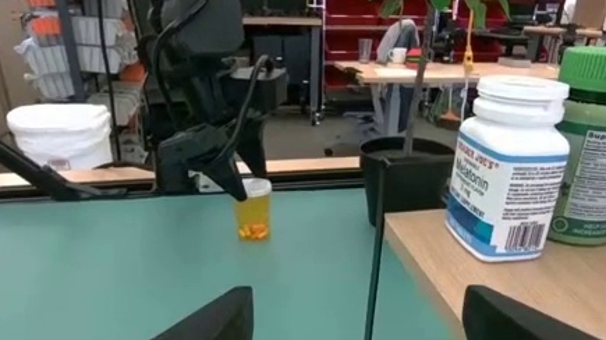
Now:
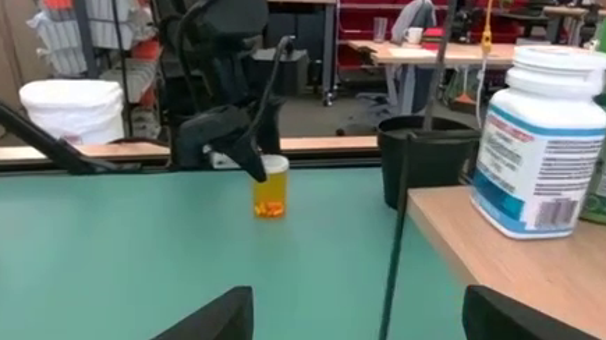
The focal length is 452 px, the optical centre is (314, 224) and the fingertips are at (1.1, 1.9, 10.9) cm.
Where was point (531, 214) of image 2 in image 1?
[501, 238]
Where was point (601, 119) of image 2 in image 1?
[561, 146]
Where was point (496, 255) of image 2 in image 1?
[467, 278]
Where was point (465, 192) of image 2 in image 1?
[440, 216]
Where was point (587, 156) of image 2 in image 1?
[550, 182]
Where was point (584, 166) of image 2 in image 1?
[548, 191]
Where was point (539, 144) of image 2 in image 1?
[505, 170]
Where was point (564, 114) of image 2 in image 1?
[527, 142]
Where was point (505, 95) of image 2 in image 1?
[471, 123]
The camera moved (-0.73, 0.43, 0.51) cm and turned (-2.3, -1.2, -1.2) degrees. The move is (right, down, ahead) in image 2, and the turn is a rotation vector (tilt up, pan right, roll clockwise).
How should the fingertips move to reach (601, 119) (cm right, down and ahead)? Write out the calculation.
Match in image 1: (561, 146)
Lens distortion: small
Corrected for the turn = (561, 146) rotated by (2.3, 1.2, 1.2) degrees = (577, 132)
Shift in x = 577 - 601 = -24 px
Pixels from centre = 577 - 314 = 263 px
Depth = (focal length × move right - pixels from centre × move ahead) / shift = (452 × (-0.73) - 263 × 0.51) / (-24) = (-329.96 - 134.13) / (-24) = -464.09 / (-24) = 19.3 cm
Right of the camera ≈ 12.4 cm
Down from the camera ≈ -4.6 cm
From the fingertips = (right, down, depth) - fingertips = (12.4, -4.6, 19.3) - (1.1, 1.9, 10.9) = (11.3, -6.5, 8.4) cm
If I closed now, would that point be between the fingertips? no
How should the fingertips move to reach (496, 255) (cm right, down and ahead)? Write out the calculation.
Match in image 1: (467, 278)
Lens distortion: small
Corrected for the turn = (467, 278) rotated by (2.3, 1.2, 1.2) degrees = (476, 263)
Shift in x = 476 - 496 = -20 px
Pixels from centre = 476 - 314 = 162 px
Depth = (focal length × move right - pixels from centre × move ahead) / shift = (452 × (-0.73) - 162 × 0.51) / (-20) = (-329.96 - 82.62) / (-20) = -412.58 / (-20) = 20.6 cm
Right of the camera = (x - centre x) × depth / focal length = (496 - 314) × 20.6 / 452 = 8.3 cm
Down from the camera = (y - centre y) × depth / focal length = (255 - 224) × 20.6 / 452 = 1.4 cm
From the fingertips = (right, down, depth) - fingertips = (8.3, 1.4, 20.6) - (1.1, 1.9, 10.9) = (7.2, -0.5, 9.7) cm
If I closed now, would that point be between the fingertips? no
